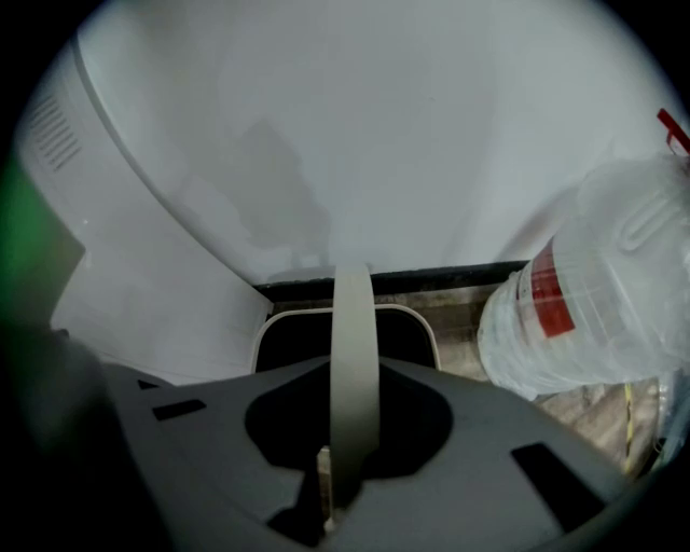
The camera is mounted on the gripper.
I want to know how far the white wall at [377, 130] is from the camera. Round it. 5 in
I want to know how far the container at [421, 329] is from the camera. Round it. 7 in
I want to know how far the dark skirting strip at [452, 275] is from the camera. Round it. 13 in
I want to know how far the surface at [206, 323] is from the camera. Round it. 10 in
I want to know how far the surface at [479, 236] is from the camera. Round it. 10 in
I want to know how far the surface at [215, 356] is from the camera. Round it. 10 in
